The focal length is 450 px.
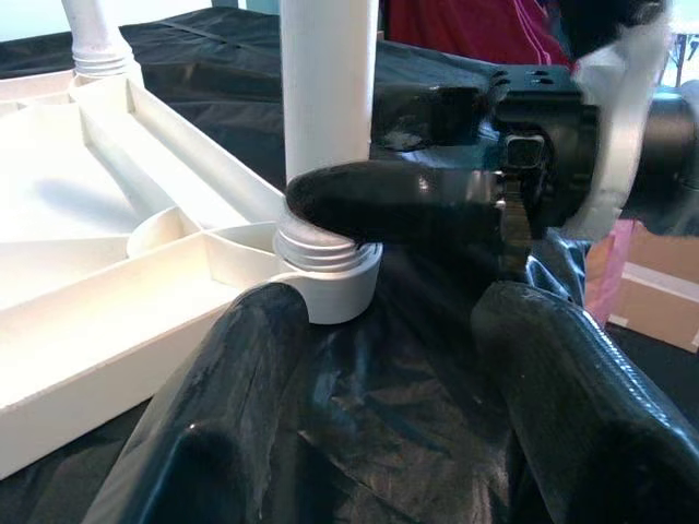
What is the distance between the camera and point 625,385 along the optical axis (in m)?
0.06

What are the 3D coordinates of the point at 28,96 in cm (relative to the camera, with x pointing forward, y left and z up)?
(32.0, 23.9, 12.2)

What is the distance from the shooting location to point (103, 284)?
0.16 meters

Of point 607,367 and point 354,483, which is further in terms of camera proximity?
point 354,483

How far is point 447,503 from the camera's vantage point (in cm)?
14.3

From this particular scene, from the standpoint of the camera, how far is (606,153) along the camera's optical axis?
0.14 meters

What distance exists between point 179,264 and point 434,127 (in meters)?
0.13

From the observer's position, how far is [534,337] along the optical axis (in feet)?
0.25

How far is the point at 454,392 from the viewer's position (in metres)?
0.17

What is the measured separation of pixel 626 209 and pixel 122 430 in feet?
0.61

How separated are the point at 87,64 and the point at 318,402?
34.0 centimetres

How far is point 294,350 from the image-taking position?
0.08 m

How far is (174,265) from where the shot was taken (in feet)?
0.59

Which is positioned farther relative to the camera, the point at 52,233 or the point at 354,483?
the point at 52,233

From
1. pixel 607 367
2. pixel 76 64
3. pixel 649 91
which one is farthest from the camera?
pixel 76 64

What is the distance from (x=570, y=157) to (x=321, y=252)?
0.09 m

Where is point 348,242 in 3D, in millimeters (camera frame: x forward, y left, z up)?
(174, 2, 8)

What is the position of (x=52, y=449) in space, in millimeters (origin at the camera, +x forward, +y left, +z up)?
(137, 94, -58)

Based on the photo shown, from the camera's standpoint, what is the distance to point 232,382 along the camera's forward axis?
0.208 ft

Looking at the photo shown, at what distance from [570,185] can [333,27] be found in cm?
9.0

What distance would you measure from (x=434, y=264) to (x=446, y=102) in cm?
7.9

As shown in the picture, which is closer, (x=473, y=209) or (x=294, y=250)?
(x=473, y=209)

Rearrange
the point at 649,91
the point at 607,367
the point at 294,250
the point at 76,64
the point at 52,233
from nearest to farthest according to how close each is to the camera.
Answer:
the point at 607,367, the point at 649,91, the point at 294,250, the point at 52,233, the point at 76,64
